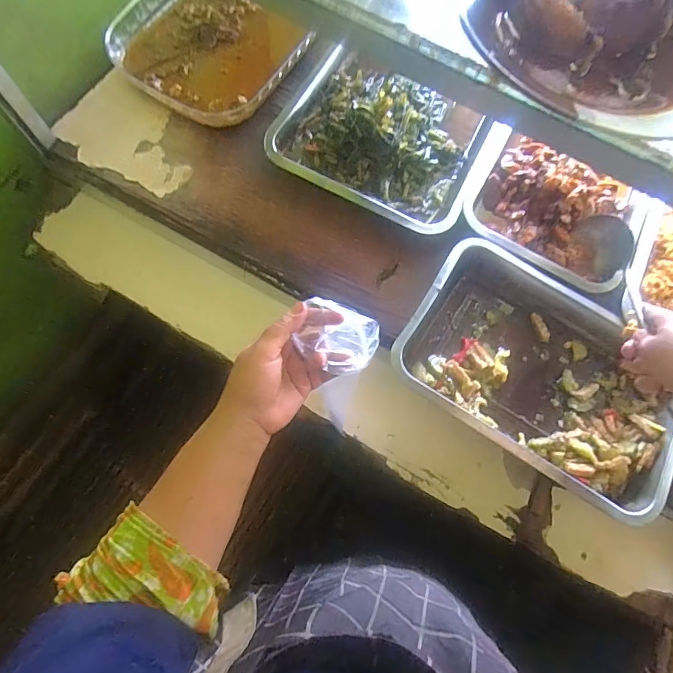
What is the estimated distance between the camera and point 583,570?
0.481m

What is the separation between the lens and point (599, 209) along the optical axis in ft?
1.710

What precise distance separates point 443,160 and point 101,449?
87.8 centimetres

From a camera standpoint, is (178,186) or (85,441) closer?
(178,186)

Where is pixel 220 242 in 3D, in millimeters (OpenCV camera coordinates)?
(-141, -114, 525)

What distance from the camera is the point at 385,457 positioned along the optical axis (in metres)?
0.500

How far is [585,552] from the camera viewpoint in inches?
18.96

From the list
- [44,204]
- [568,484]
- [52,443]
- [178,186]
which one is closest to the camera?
[568,484]

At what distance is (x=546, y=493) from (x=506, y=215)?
33.7cm

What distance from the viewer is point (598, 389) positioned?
49.8cm

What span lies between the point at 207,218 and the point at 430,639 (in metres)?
0.472

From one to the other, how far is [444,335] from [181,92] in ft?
1.511

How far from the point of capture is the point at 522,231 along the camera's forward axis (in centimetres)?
53.1

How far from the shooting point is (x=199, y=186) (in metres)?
0.538

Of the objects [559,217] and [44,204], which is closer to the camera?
[559,217]

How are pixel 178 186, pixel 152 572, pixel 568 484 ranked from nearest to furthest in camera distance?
pixel 152 572, pixel 568 484, pixel 178 186

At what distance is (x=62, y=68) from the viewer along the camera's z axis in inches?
21.36

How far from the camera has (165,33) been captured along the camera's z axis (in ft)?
1.949

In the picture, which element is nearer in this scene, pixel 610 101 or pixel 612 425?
pixel 610 101

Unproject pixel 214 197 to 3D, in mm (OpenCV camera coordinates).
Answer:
(-151, -173, 535)

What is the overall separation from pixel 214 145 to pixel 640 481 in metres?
0.625

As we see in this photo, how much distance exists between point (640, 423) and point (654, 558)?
15.2cm

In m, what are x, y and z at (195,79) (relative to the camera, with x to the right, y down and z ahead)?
(-0.187, -0.342, 0.574)
